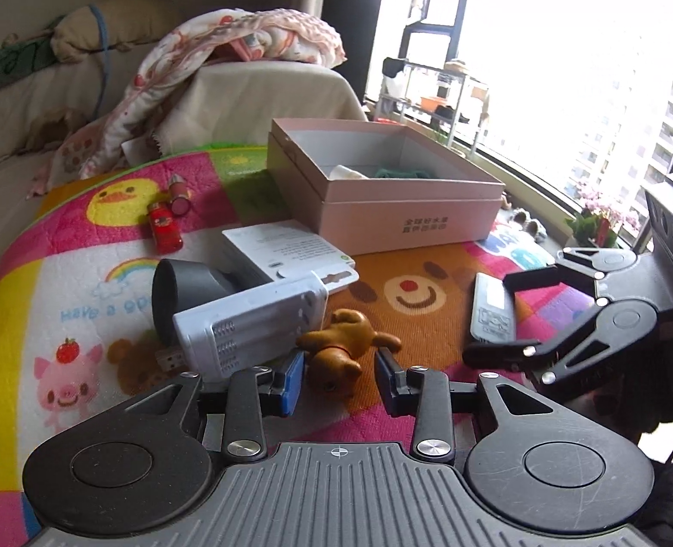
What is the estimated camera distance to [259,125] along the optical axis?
0.469m

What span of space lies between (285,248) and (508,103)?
2640 millimetres

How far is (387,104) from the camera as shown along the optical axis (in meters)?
2.669

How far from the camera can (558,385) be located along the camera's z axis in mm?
122

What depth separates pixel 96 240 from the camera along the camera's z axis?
229mm

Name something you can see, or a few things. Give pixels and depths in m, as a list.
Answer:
- colourful play mat (79,303): 0.174 m
- small red tube (178,195): 0.280 m
- white adapter block (251,324): 0.149 m
- pink box (405,216): 0.265 m
- small brown bear figurine (341,341): 0.150 m
- dark cylinder (182,290): 0.147 m

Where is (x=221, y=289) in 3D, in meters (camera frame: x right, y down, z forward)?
(-0.061, 0.008, 0.165)

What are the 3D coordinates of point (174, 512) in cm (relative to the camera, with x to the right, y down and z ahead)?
(-2.8, 4.1, 3.8)

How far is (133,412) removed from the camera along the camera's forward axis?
6.6cm

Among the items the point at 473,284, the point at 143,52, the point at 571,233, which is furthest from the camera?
the point at 571,233

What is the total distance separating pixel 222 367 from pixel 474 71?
237.0cm

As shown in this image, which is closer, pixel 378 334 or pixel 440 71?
pixel 378 334

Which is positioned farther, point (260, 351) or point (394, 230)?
point (394, 230)

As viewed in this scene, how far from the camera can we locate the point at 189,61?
379mm

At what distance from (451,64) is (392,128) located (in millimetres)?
1960

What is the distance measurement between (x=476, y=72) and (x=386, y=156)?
2.003 meters

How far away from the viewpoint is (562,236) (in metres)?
1.626

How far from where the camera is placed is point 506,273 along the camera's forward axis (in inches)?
11.36
